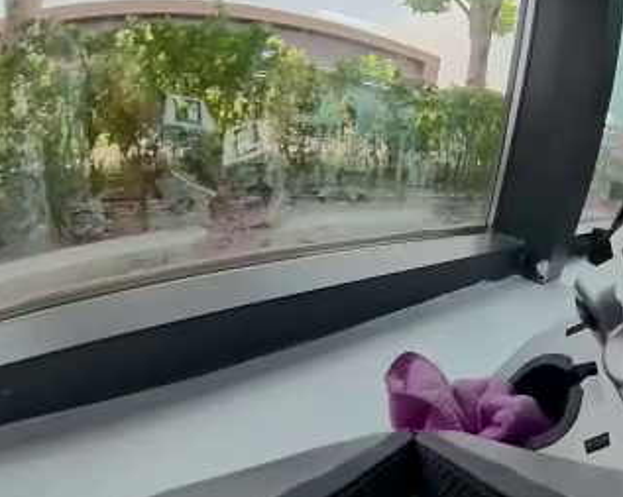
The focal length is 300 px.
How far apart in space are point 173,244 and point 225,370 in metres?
0.124

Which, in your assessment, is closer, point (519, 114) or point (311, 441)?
point (311, 441)

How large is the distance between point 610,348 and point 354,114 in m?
0.308

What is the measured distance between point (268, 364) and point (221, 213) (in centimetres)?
14.5

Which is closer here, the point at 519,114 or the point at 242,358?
the point at 242,358

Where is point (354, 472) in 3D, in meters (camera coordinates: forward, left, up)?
(0.067, -0.008, -0.060)

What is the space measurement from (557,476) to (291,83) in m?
0.327

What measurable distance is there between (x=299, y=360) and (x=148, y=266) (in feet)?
0.532

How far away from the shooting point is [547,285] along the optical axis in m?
0.344

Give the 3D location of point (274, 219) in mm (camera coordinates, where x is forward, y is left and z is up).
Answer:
(312, 38, 30)

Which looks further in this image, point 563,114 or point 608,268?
point 563,114

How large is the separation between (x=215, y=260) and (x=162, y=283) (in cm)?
5.4

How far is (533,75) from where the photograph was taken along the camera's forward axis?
32.2 cm

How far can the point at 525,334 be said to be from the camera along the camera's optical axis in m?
0.247

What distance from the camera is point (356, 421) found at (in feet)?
0.595

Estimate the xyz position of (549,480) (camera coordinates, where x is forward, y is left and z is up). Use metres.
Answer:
(0.042, -0.053, -0.056)

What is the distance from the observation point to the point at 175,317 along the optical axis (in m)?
0.214

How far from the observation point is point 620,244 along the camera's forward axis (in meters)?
0.072

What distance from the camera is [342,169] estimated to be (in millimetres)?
324

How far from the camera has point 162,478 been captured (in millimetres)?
149

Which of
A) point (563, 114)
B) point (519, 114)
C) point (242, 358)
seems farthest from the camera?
point (519, 114)

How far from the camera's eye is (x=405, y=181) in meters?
0.359

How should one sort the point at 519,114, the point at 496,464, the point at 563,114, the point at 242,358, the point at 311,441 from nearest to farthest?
the point at 496,464 → the point at 311,441 → the point at 242,358 → the point at 563,114 → the point at 519,114
